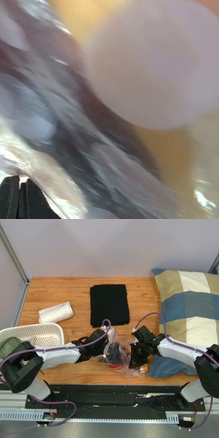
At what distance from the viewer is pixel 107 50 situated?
0.392 feet

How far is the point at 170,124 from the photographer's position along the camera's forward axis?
13.0 cm

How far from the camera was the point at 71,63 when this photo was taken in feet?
0.410

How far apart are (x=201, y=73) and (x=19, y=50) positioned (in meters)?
0.058

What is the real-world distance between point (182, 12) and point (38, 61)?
0.047m

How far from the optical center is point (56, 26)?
0.120 meters

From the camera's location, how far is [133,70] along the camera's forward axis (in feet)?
0.397

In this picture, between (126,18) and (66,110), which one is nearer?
(126,18)

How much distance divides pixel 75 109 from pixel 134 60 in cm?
2.8

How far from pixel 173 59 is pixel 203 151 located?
0.116 ft

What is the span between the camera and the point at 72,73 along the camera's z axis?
0.127m

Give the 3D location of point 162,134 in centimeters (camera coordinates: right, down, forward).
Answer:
(1.7, 0.9, 13.3)

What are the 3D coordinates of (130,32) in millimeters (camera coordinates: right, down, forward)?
(5, -22, 115)

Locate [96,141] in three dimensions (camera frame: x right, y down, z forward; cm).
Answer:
(-0.5, 1.2, 13.9)

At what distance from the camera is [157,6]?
0.110 m

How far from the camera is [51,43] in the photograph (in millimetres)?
123

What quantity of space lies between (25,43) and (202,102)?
5.9cm

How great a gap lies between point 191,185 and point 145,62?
0.172 ft

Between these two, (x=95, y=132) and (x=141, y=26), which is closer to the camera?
(x=141, y=26)

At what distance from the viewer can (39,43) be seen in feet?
0.407
